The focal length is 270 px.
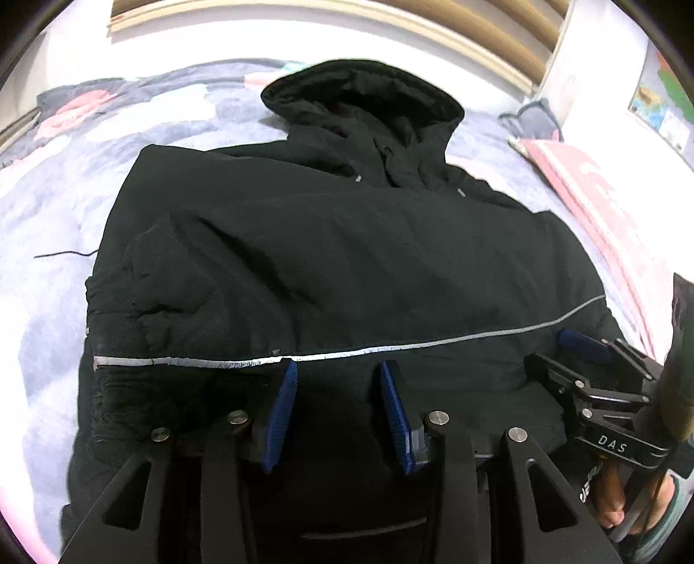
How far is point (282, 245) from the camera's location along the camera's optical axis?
118 millimetres

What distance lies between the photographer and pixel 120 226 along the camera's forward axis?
0.362 ft

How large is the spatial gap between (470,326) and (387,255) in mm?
68

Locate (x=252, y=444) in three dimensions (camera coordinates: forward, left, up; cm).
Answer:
(6.3, 2.5, -4.1)

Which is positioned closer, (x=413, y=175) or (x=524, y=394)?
(x=524, y=394)

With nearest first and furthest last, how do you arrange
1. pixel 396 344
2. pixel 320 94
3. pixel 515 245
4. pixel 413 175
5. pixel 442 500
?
pixel 442 500, pixel 396 344, pixel 515 245, pixel 413 175, pixel 320 94

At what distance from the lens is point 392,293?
0.131 meters

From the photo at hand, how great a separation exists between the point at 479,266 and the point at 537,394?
0.095 metres

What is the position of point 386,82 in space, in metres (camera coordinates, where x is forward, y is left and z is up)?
(0.289, -0.062, 0.302)

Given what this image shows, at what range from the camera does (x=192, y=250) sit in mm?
112

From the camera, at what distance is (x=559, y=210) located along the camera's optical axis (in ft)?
1.429

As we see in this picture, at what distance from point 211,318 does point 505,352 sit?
0.171m

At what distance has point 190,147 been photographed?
0.234m

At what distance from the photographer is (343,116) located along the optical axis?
29.3 cm

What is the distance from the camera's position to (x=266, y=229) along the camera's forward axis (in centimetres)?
11.8

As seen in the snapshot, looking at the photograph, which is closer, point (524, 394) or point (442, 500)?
point (442, 500)

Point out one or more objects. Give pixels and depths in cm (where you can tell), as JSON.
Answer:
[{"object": "black hooded jacket", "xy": [347, 260], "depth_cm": 12.5}, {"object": "grey blanket", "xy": [52, 226]}]

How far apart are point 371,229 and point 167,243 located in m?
0.101
